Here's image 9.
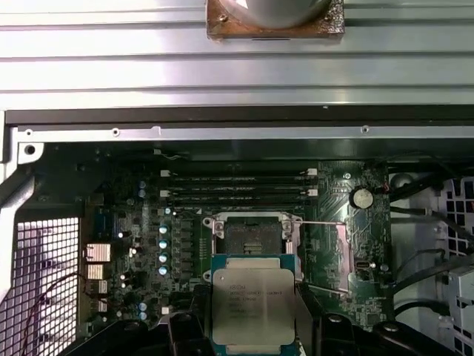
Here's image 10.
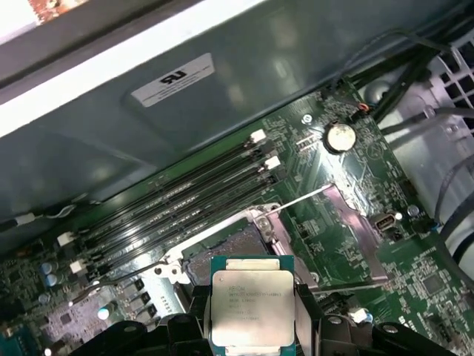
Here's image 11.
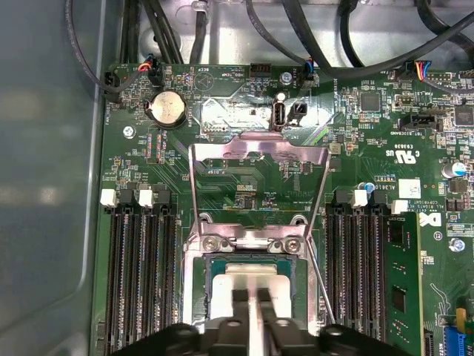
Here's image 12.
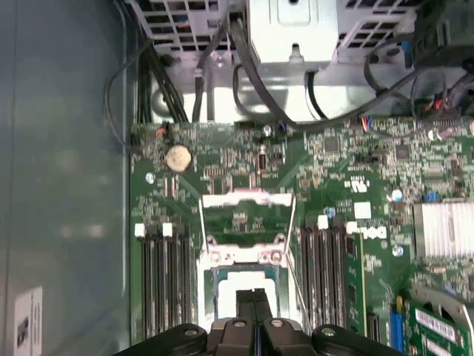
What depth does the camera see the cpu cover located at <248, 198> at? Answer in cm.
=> The depth of the cpu cover located at <248, 198> is 23 centimetres.
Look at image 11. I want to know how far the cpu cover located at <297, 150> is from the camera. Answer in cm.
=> From the look of it, the cpu cover located at <297, 150> is 13 centimetres from the camera.
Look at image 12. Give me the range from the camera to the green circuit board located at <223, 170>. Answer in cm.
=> The green circuit board located at <223, 170> lies at roughly 24 centimetres from the camera.
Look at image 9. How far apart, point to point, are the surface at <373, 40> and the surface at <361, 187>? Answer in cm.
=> Going straight from the surface at <373, 40> to the surface at <361, 187> covers 17 centimetres.
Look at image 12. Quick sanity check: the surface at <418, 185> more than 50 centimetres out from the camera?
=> No.
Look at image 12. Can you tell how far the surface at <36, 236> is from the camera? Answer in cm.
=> The distance between the camera and the surface at <36, 236> comes out to 13 centimetres.
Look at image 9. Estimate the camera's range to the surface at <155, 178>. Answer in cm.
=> The surface at <155, 178> appears at a camera distance of 31 centimetres.
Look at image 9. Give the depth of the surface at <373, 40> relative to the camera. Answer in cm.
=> Looking through the camera, the surface at <373, 40> is about 34 centimetres away.
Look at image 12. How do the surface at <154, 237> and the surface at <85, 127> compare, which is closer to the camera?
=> Comparing the surface at <154, 237> with the surface at <85, 127>, the nearer to the camera is the surface at <85, 127>.
